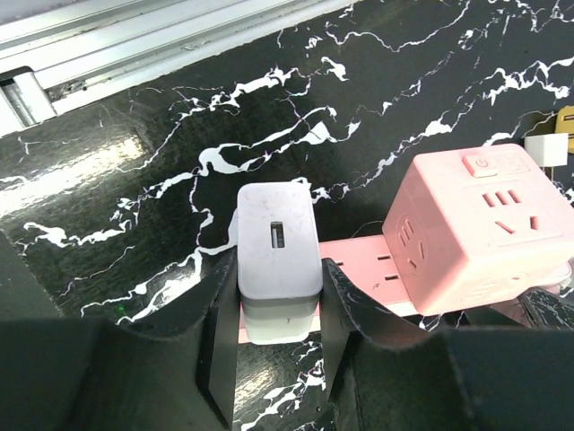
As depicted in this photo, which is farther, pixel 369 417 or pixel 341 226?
pixel 341 226

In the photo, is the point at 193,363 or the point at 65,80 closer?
the point at 193,363

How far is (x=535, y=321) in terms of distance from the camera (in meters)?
0.192

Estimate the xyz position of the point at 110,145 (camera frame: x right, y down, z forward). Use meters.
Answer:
(-0.103, -0.042, 0.202)

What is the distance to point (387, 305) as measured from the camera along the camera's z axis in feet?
0.605

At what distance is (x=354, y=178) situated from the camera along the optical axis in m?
0.264

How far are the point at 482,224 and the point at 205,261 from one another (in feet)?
0.531

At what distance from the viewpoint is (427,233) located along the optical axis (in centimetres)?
15.8

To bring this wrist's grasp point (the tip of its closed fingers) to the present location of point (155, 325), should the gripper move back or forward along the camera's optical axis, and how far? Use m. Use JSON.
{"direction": "back", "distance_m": 0.075}

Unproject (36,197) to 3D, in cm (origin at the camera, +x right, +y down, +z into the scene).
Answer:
(-13.9, -1.2, 19.1)

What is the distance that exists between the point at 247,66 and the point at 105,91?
89 millimetres

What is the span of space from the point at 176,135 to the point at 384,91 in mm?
158

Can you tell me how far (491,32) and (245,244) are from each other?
0.303m

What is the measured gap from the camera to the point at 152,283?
219mm

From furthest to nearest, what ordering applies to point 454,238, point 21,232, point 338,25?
1. point 338,25
2. point 21,232
3. point 454,238

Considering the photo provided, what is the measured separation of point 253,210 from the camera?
0.482 ft

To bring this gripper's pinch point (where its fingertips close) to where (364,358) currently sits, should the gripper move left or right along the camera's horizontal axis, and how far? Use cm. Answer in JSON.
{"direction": "right", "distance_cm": 1.7}

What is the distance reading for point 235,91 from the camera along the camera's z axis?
22.5cm

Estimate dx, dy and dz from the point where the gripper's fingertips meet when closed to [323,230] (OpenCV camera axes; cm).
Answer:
(2.8, -1.1, 11.0)

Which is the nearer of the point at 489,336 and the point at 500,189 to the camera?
the point at 489,336

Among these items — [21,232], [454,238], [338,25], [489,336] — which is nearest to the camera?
[489,336]

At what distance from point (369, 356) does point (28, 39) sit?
278mm

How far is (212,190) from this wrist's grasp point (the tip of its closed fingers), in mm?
98

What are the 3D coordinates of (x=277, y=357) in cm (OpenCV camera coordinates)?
(-0.8, 10.2, 25.6)

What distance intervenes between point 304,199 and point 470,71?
237 millimetres

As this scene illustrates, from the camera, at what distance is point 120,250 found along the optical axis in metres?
0.210

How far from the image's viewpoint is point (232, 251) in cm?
14.3
